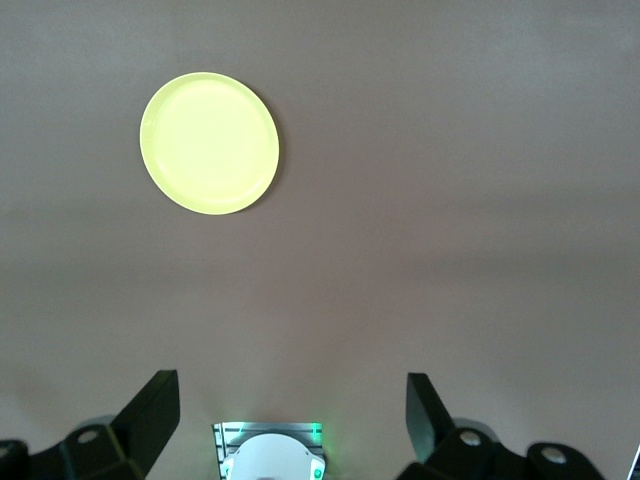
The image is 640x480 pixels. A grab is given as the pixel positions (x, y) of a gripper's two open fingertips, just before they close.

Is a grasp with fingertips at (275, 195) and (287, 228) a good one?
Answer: No

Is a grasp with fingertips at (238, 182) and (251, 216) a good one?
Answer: Yes

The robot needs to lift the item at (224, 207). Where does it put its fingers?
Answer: [[230, 192], [240, 215]]

